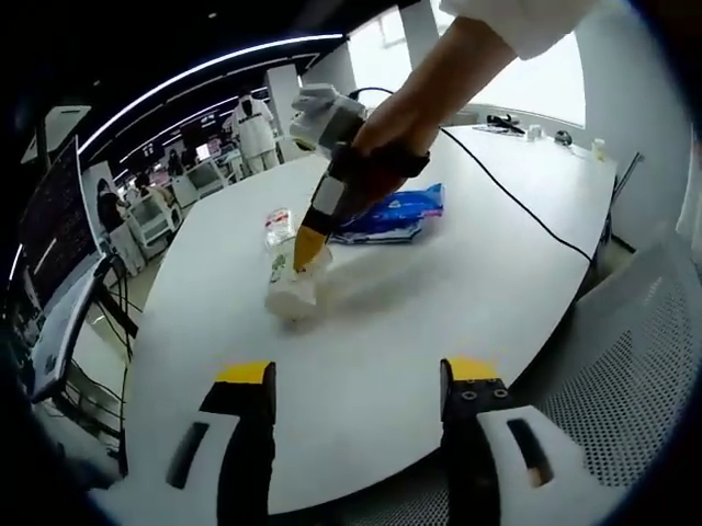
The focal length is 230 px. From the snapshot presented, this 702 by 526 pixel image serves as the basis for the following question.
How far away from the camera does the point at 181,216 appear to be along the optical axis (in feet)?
7.342

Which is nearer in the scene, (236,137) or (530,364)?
(530,364)

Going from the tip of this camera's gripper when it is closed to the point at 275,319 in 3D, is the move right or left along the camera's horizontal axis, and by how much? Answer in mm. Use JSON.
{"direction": "left", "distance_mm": 96}

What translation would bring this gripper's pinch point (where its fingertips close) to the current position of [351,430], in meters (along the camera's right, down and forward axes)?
(-0.003, 0.085, 0.025)

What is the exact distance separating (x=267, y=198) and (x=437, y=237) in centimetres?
50.1

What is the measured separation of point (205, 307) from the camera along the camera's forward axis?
0.967 ft

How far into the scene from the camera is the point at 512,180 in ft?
1.543

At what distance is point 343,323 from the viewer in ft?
0.785

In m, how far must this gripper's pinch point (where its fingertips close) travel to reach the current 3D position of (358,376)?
0.083

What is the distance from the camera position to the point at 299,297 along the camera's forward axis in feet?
0.756

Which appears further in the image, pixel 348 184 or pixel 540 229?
pixel 540 229

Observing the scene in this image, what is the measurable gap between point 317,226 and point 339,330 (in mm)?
108

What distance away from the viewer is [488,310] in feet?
0.700

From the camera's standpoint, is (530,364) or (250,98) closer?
(530,364)

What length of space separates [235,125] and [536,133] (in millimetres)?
2951

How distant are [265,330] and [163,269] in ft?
1.398

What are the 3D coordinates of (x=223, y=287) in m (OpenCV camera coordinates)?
(-0.217, 0.044, 0.326)

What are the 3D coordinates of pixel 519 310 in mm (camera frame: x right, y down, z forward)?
(175, 54, 202)

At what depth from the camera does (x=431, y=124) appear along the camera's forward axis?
0.604 feet

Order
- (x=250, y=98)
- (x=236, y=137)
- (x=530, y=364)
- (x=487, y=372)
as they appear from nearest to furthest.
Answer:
(x=487, y=372) < (x=530, y=364) < (x=250, y=98) < (x=236, y=137)

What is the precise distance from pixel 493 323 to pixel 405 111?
0.223m

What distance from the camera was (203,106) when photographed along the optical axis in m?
3.728

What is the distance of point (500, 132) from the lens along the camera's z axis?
1.120 m

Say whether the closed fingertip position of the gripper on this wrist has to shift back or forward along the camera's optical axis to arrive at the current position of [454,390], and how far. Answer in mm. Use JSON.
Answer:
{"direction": "back", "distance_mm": 47}

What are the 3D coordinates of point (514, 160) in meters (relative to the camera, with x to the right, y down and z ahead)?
(0.544, -0.347, 0.611)

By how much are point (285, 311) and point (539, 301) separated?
0.287 meters

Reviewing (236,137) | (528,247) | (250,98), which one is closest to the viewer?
(528,247)
